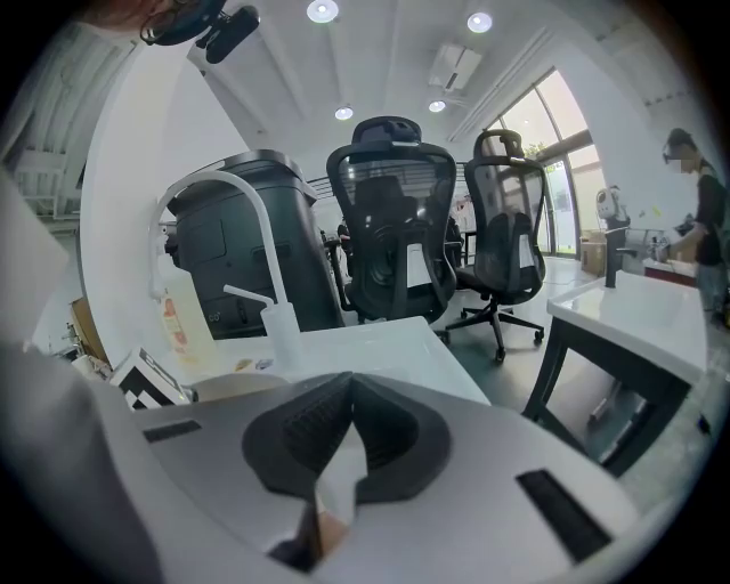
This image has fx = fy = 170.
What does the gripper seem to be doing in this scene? Reaching over a white tabletop
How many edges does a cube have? Twelve edges
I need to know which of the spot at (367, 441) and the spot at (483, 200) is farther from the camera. The spot at (483, 200).
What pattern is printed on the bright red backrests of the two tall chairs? The backrests of the two tall chairs are black mesh, not bright red.
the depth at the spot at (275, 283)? 10.1 inches.
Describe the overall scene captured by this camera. A fisheye view looks past a gripper toward a white table holding a bottle with a curved tube and other small items. Behind it are tall mesh chairs and a large dark container in a bright, white-walled room. A person stands at the right, near large windows and another white-topped table.
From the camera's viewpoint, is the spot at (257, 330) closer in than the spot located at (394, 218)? Yes.
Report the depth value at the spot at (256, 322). 19.9 inches.
